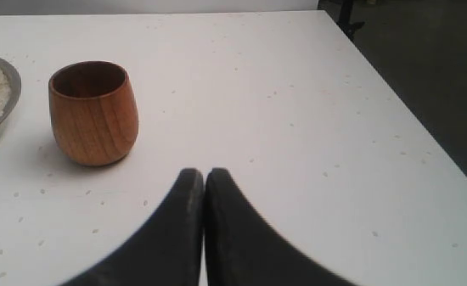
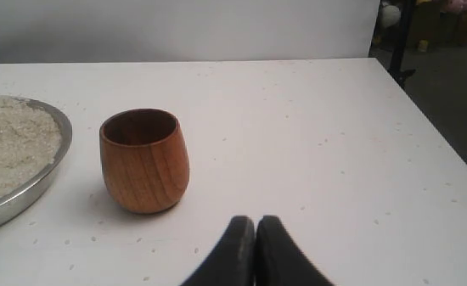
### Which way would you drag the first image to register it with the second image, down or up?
Down.

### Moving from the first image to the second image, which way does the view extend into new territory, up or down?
Up.

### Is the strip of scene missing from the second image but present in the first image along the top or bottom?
Bottom.

